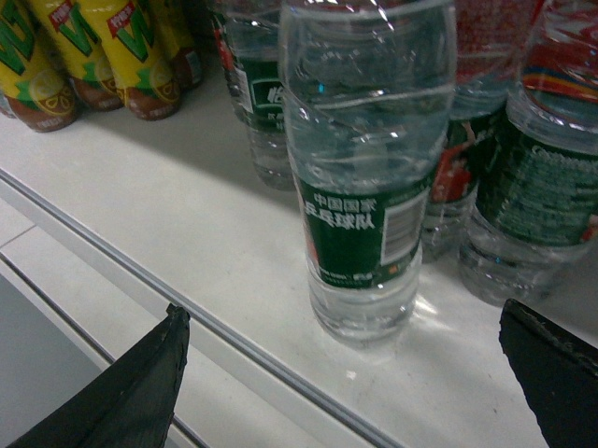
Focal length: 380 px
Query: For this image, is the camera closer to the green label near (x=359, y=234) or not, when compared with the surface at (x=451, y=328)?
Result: Yes
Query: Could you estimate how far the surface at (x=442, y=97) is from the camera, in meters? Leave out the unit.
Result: 0.117
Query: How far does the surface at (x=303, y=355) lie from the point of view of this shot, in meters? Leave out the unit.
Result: 0.220
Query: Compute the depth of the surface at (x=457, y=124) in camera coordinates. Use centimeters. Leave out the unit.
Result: 17.3
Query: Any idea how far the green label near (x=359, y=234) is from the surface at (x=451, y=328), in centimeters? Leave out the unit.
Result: 12.3
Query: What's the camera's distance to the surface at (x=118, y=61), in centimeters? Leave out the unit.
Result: 37.6
